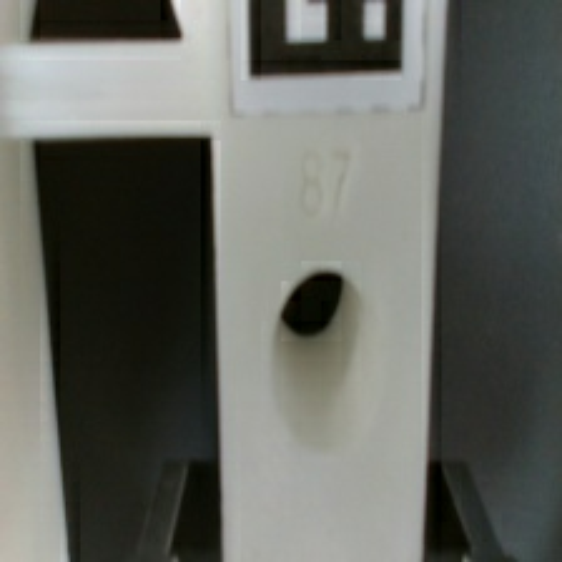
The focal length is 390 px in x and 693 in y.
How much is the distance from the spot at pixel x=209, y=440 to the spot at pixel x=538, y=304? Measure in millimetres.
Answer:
76 millimetres
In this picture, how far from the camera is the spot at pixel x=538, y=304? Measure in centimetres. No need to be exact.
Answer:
9 centimetres
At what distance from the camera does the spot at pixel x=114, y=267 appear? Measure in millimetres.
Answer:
84 millimetres
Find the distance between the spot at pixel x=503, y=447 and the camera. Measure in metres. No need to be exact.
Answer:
0.09 metres
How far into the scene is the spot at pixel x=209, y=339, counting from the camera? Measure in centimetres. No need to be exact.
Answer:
9 centimetres
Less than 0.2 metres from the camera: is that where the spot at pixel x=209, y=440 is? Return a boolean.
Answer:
true
